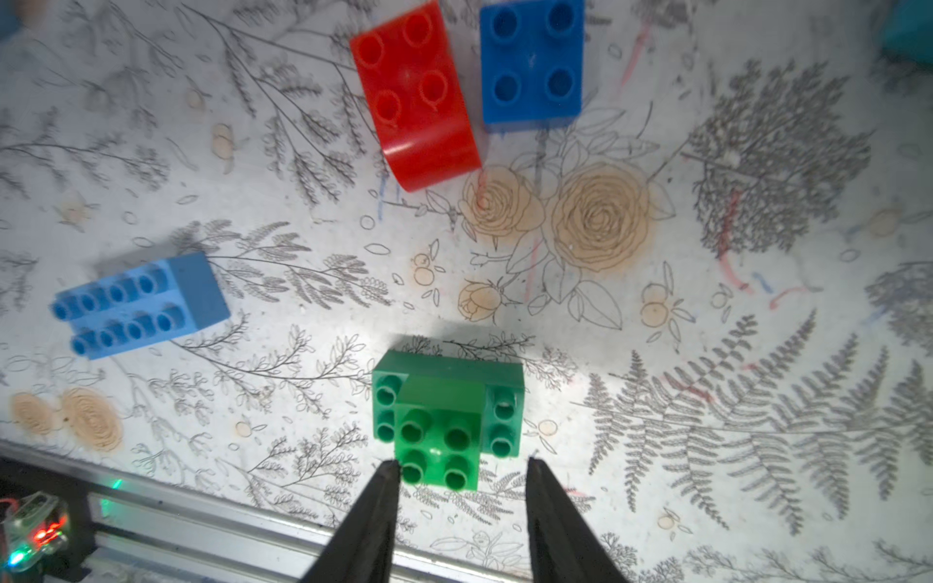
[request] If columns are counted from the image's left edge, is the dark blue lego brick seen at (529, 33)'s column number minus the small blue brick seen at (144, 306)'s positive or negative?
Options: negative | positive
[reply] positive
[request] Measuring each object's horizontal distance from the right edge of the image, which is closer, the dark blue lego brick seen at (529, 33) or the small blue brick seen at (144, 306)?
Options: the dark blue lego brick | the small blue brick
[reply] the dark blue lego brick
